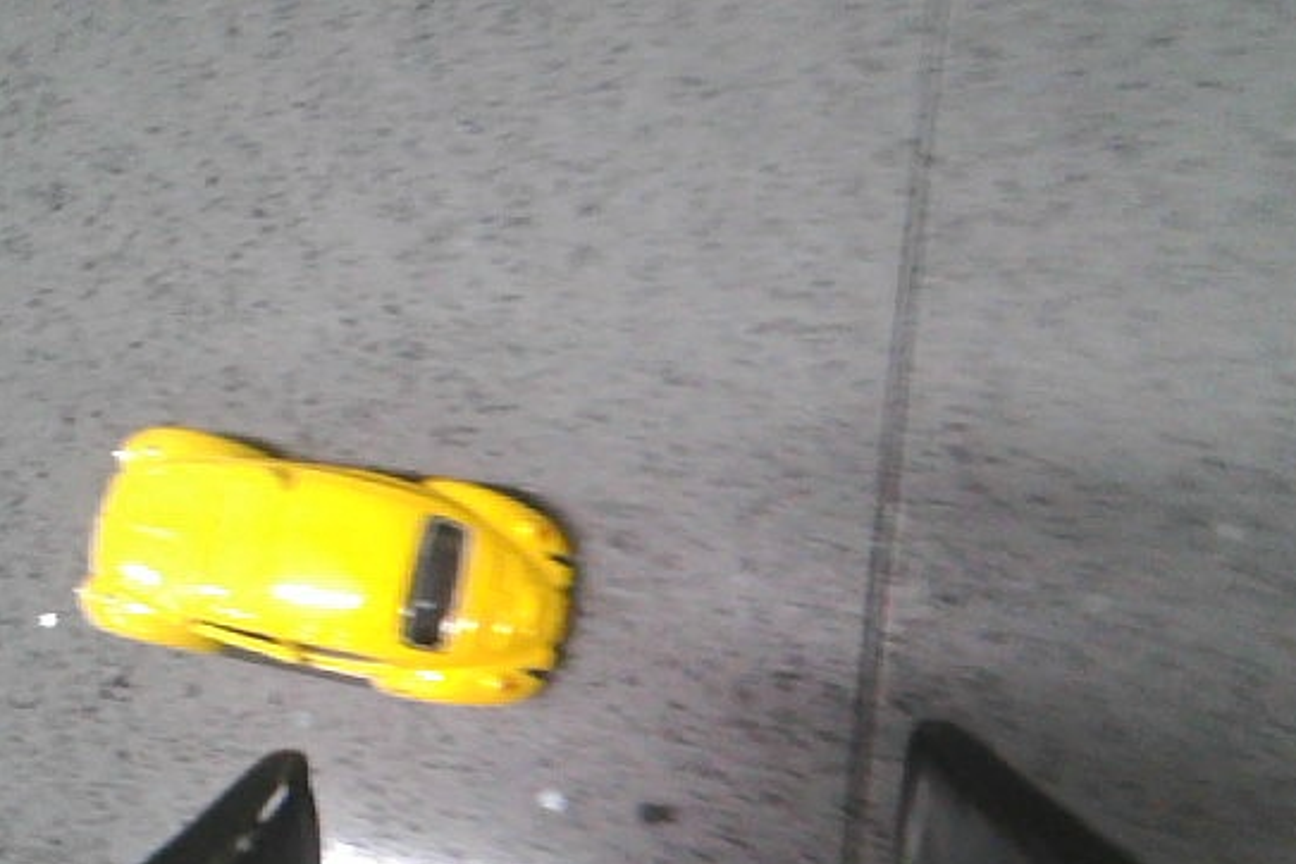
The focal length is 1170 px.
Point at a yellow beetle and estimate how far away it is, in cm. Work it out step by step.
Position in the image: (423, 590)
Edges: (98, 517), (567, 617)
Size in the image = √((567 - 98)² + (617 - 517)²) = 480 px
Actual size ≈ 10.3 cm
Distance from the camera = focal length · actual size / size in the image = 1170 · 10.3 / 480 = 25.1 cm
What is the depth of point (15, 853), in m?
0.268
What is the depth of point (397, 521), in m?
0.235
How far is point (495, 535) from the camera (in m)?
0.244
